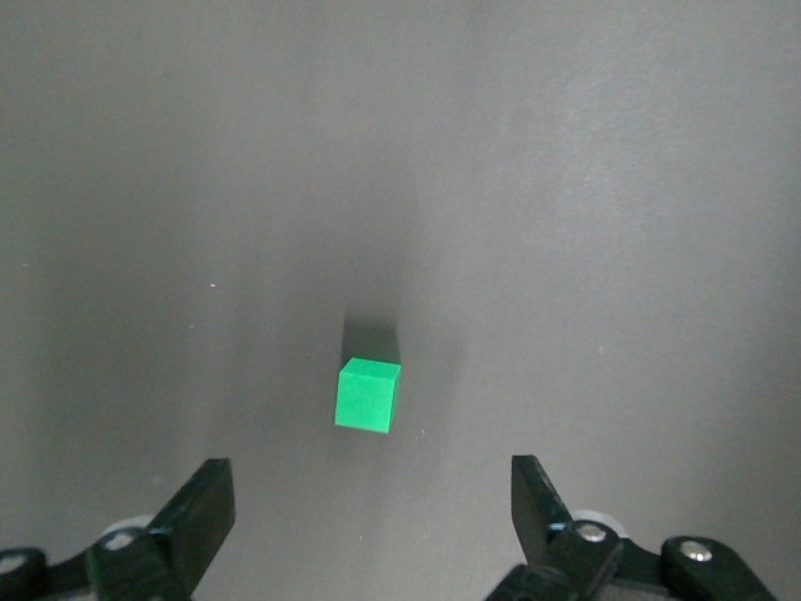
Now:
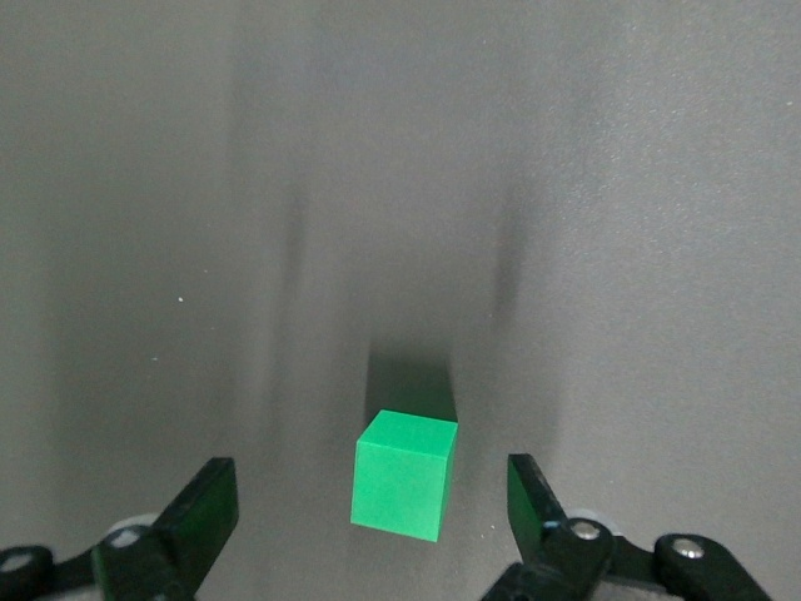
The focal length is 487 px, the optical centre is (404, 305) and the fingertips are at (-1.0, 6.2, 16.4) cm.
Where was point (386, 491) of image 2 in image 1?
[357, 403]
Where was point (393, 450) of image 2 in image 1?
[361, 377]
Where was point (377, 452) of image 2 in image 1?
[351, 379]
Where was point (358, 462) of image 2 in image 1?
[339, 386]
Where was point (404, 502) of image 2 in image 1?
[368, 410]
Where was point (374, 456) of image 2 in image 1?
[350, 381]
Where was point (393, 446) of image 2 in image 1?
[361, 374]
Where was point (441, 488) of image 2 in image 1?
[390, 400]
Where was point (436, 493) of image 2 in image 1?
[387, 403]
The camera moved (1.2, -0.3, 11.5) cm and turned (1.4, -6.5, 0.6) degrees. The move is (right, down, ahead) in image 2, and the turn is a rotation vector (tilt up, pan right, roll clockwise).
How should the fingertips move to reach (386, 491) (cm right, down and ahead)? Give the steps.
In image 1: (357, 403)
Lens distortion: small
Corrected for the turn = (357, 403) rotated by (-1.4, 6.5, -0.6) degrees = (413, 415)
Shift in y = 415 − 491 = -76 px
Pixels from centre = 415 − 305 = 110 px
Depth = (focal length × move down − pixels from centre × move ahead) / shift = (487 × (-0.3) − 110 × 11.5) / (-76) = (-146.1 − 1265) / (-76) = -1411.1 / (-76) = 18.6 cm
Right of the camera = (x − centre x) × depth / focal length = (386 − 404) × 18.6 / 487 = -0.7 cm
Down from the camera = (y − centre y) × depth / focal length = (491 − 305) × 18.6 / 487 = 7.1 cm
From the fingertips = (right, down, depth) − fingertips = (-0.7, 7.1, 18.6) − (-1.0, 6.2, 16.4) = (0.3, 0.9, 2.2) cm
Would closing now pinch that exact spot? no
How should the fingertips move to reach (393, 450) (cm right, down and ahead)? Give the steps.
In image 1: (361, 377)
Lens distortion: small
Corrected for the turn = (361, 377) rotated by (-1.4, 6.5, -0.6) degrees = (417, 389)
Shift in y = 389 − 450 = -61 px
Pixels from centre = 389 − 305 = 84 px
Depth = (focal length × move down − pixels from centre × move ahead) / shift = (487 × (-0.3) − 84 × 11.5) / (-61) = (-146.1 − 966) / (-61) = -1112.1 / (-61) = 18.2 cm
Right of the camera = (x − centre x) × depth / focal length = (393 − 404) × 18.2 / 487 = -0.4 cm
Down from the camera = (y − centre y) × depth / focal length = (450 − 305) × 18.2 / 487 = 5.4 cm
From the fingertips = (right, down, depth) − fingertips = (-0.4, 5.4, 18.2) − (-1.0, 6.2, 16.4) = (0.6, -0.8, 1.8) cm
Would closing now pinch that exact spot? no
